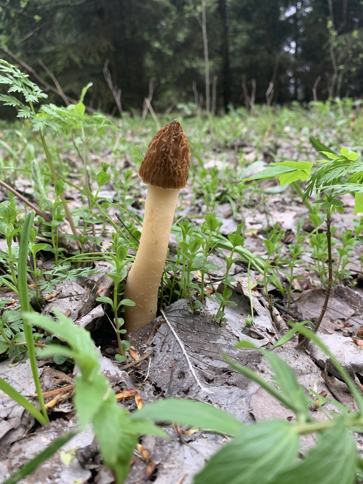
Size-wise, of the mushroom cap at (167, 159) and the morel mushroom at (156, 220), the bigger one is the morel mushroom.
The actual length of the green plant stem at (26, 306) is close to 0.095 m.
From the image, the width of the mushroom cap at (167, 159) is estimated at 0.026 m.
Taking its longest dimension, the green seedling at (117, 280) measures about 0.067 m.
